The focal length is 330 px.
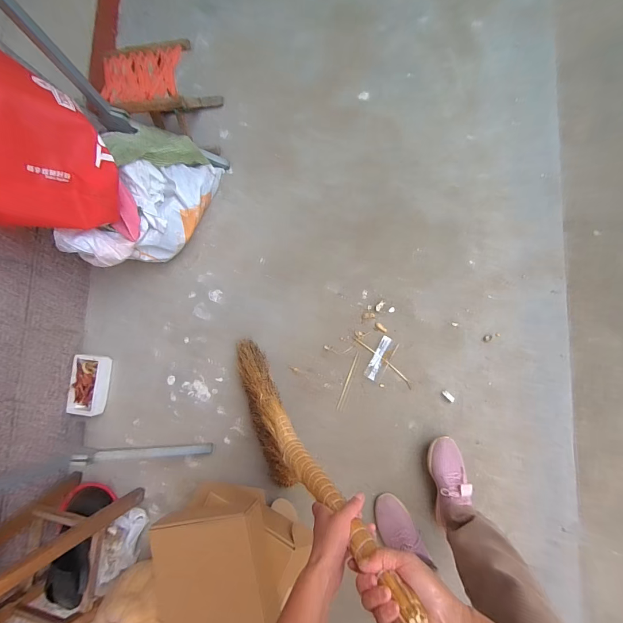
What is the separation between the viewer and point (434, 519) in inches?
33.04

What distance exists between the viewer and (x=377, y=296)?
959mm

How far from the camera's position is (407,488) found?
0.88 metres

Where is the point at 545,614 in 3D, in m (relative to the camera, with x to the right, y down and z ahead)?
(0.313, 0.405, 0.434)

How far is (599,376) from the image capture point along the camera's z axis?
88.4cm

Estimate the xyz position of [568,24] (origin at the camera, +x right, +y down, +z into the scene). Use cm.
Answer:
(86.5, -96.7, 109.6)

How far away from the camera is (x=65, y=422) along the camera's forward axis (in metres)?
1.08

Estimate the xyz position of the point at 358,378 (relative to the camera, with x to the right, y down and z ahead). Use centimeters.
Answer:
(13.8, 19.5, 94.6)

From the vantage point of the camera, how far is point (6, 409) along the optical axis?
0.90m

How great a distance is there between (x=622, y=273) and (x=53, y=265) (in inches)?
64.59

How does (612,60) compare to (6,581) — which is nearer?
(6,581)

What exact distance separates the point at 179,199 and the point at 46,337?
59.1 centimetres

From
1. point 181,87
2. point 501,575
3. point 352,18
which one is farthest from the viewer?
point 181,87

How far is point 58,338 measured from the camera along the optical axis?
103.6 centimetres

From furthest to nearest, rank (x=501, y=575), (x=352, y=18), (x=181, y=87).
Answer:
(x=181, y=87) > (x=352, y=18) > (x=501, y=575)

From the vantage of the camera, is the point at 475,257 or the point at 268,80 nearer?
the point at 475,257

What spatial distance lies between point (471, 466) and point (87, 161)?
1.25 m

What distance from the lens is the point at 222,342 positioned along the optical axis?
1.05 meters

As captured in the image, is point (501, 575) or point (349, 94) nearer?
point (501, 575)

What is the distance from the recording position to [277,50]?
109.8 cm

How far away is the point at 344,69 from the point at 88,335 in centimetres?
124.0

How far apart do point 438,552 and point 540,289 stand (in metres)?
0.72

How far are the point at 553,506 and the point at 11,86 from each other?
1571 millimetres
